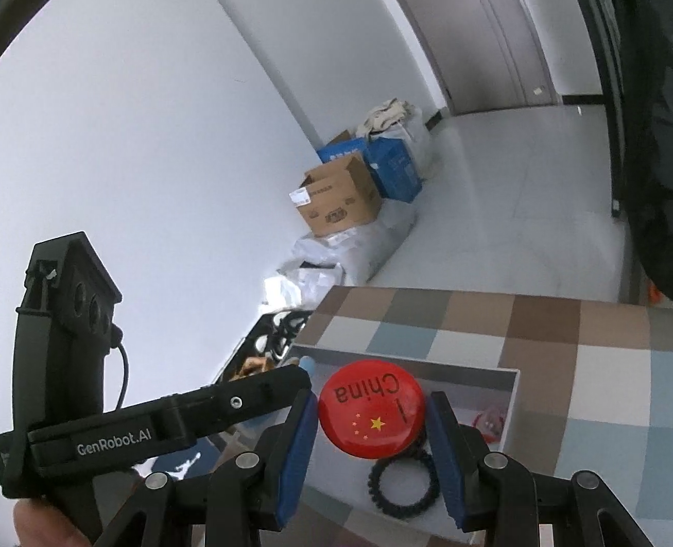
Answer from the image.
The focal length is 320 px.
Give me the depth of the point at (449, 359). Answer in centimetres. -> About 24.2 cm.
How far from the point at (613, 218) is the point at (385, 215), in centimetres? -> About 81.1 cm, straight-line.
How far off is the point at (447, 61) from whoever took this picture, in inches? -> 72.6 in or so.
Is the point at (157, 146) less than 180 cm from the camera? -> Yes
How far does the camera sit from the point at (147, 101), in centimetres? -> 78.9 cm from the camera.
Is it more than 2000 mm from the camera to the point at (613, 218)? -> No
